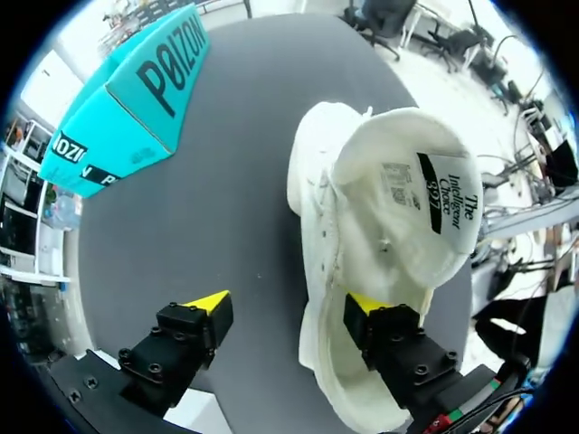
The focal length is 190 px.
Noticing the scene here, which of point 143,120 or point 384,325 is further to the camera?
point 143,120

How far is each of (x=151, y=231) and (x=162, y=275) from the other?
6.0 centimetres

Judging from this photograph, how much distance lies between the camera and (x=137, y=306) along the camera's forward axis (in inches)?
7.22

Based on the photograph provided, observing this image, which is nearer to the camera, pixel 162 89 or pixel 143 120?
pixel 143 120

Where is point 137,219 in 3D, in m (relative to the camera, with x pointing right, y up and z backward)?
(-0.217, 0.004, -0.210)

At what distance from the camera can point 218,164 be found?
21.7 cm

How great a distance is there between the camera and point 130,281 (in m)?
0.191

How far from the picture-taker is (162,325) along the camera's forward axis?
0.061 m

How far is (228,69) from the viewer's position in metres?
0.265

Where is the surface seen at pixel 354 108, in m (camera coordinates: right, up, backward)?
(0.092, 0.162, -0.227)

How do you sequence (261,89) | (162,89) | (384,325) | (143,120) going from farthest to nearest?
(261,89), (162,89), (143,120), (384,325)

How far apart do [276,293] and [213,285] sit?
0.224ft

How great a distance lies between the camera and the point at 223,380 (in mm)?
161

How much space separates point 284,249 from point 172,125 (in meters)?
0.234

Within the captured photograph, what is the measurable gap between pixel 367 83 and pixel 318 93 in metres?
0.098

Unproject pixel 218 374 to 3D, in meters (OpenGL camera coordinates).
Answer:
(-0.085, -0.183, -0.162)

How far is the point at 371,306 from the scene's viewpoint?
78 mm

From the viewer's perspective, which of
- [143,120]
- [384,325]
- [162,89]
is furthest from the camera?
[162,89]

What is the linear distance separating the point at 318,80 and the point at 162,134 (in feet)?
0.808

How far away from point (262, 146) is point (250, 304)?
0.595ft

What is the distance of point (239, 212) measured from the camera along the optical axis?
0.664 feet

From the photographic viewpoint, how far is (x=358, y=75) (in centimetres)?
24.6

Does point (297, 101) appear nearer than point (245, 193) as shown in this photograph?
No
